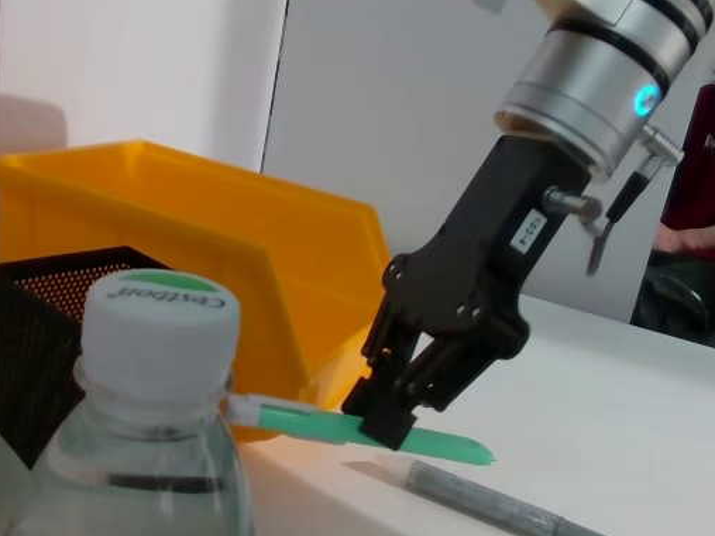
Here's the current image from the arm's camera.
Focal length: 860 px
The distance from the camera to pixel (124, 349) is 17 cm.
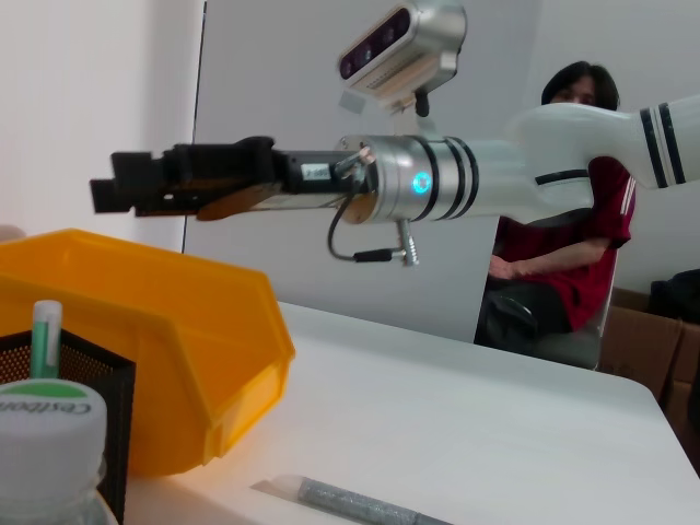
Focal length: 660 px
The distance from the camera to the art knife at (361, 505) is 44 cm.
